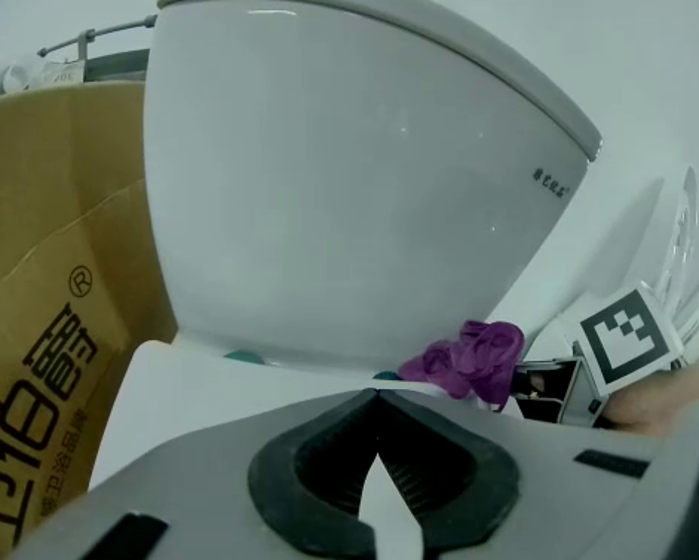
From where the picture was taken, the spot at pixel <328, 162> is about 13cm away.
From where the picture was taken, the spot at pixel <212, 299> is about 20cm away.
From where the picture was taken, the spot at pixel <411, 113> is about 11cm away.
